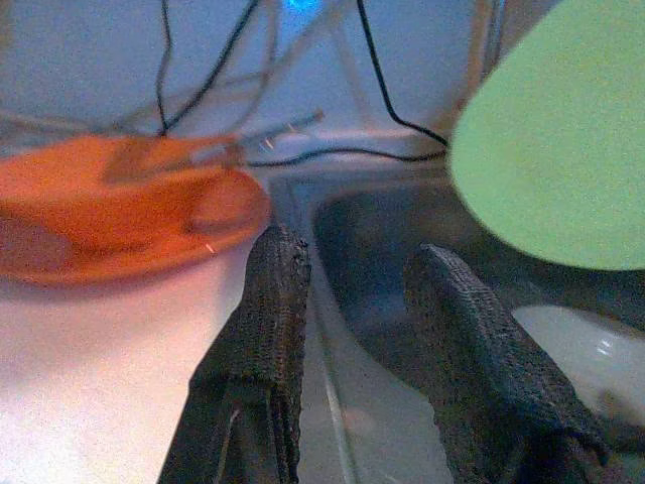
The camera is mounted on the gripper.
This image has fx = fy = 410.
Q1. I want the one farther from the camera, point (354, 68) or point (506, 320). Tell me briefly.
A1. Point (354, 68) sits farther back.

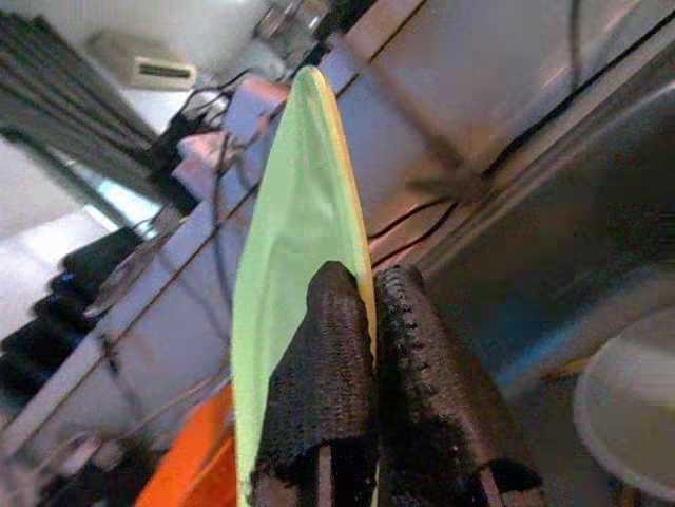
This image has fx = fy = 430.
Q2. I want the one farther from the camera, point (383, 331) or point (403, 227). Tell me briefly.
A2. Point (403, 227) sits farther back.

